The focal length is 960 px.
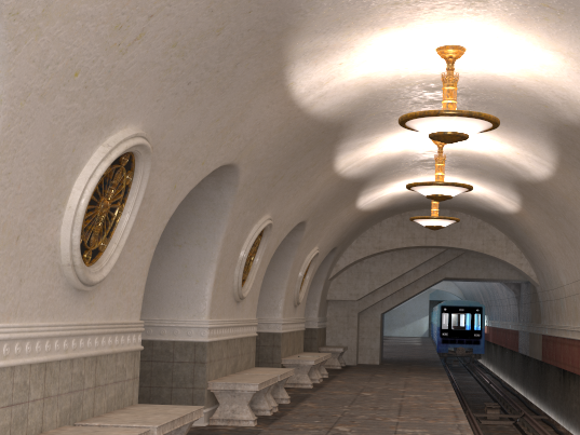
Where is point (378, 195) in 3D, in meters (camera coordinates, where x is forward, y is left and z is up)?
(19.26, -1.79, 0.44)

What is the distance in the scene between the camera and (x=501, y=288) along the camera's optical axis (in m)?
33.2

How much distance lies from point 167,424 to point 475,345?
36.8 metres

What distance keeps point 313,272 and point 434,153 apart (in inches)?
224

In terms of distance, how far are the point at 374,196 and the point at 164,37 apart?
1294cm

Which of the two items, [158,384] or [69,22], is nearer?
[69,22]

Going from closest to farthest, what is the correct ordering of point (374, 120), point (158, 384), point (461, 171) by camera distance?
point (158, 384), point (374, 120), point (461, 171)

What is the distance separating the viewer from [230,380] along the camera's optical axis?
11666mm

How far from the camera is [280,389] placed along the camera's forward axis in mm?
14227

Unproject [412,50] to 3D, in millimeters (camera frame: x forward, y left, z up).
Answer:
(9451, -1210, 1661)

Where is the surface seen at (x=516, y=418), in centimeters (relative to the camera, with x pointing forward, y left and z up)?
(2238, -540, -480)

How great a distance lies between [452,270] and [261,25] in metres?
19.2

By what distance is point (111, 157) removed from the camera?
672 centimetres

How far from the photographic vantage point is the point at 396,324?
200 ft

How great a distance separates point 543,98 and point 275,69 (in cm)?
358

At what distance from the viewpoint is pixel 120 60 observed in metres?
6.18

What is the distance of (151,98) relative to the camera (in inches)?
276

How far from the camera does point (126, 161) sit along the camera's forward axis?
7207 millimetres

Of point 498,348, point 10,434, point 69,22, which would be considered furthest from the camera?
point 498,348

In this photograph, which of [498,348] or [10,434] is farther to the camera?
[498,348]

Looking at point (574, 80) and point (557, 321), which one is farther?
point (557, 321)

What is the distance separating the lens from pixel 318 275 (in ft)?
75.7

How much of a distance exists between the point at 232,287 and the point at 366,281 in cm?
1233
